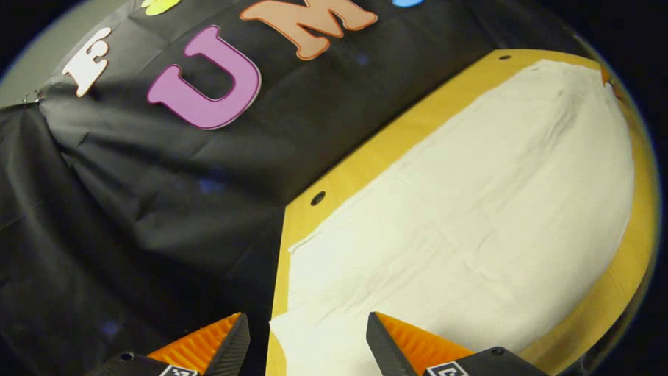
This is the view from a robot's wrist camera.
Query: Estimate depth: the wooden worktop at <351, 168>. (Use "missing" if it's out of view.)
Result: 60.9 centimeters
